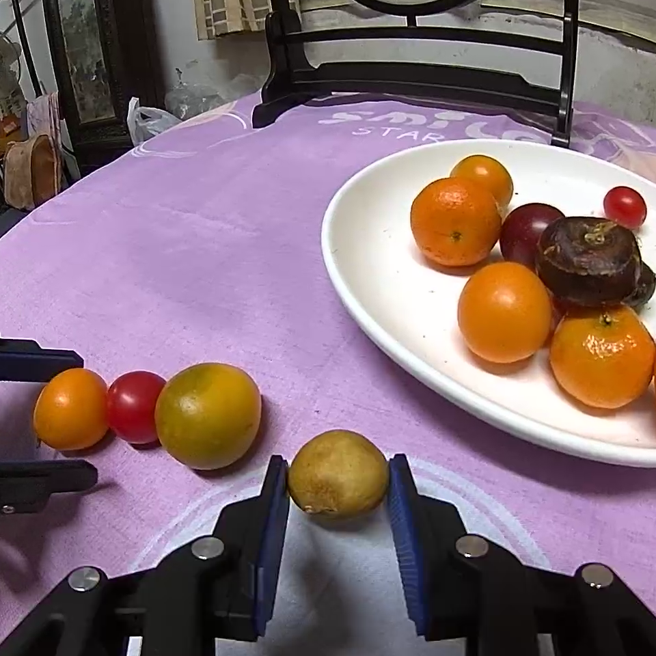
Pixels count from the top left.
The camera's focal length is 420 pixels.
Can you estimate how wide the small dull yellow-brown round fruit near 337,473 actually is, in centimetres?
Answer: 2.8
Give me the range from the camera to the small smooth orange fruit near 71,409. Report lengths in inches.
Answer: 5.7
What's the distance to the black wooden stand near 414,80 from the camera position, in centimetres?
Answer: 38.9
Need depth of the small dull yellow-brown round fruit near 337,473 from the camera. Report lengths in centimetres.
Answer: 11.0
